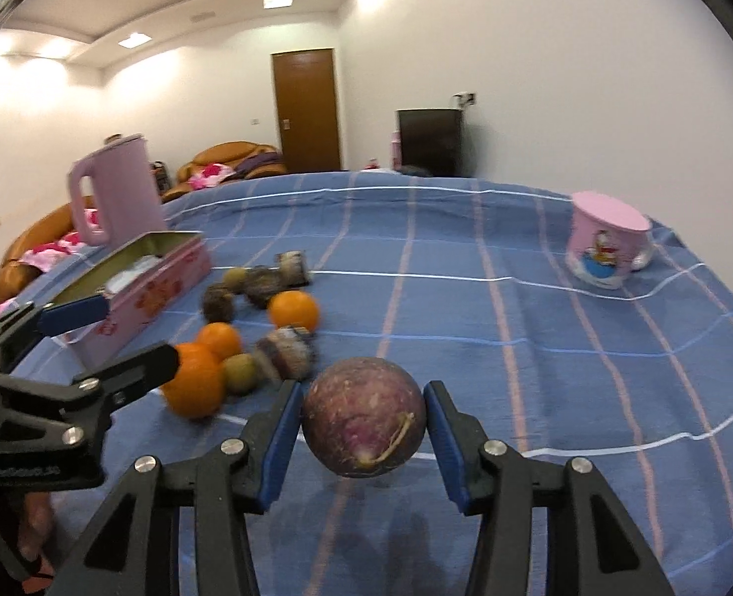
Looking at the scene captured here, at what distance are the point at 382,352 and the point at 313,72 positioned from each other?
467.4cm

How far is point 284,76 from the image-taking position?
3.37 m

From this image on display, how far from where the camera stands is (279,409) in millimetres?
90

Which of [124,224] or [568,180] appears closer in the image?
[124,224]

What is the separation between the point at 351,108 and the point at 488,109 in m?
2.81

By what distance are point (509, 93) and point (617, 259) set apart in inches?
51.55

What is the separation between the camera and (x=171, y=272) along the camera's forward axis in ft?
0.90

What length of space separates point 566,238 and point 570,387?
261 millimetres

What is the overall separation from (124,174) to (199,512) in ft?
1.87

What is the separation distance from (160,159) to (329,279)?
15.007ft

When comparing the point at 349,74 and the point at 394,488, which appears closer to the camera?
the point at 394,488

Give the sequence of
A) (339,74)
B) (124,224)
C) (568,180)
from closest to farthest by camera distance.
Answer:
(124,224), (568,180), (339,74)

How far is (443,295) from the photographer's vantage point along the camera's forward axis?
0.26m

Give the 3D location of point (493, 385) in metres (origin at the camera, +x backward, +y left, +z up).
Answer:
(-0.174, -0.079, -0.054)

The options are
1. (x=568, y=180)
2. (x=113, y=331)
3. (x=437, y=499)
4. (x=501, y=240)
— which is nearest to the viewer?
(x=437, y=499)

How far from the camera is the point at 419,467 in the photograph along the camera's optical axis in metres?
0.14

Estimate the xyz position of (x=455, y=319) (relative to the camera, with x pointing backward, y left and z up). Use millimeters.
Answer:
(-234, -71, -17)

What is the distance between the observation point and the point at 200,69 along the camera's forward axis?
2857 mm

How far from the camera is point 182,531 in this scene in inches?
3.90

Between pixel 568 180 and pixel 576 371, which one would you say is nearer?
pixel 576 371

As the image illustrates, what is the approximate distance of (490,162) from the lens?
139.9cm

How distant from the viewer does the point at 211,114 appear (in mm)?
3268

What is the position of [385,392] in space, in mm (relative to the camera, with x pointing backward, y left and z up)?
(-98, -6, -31)
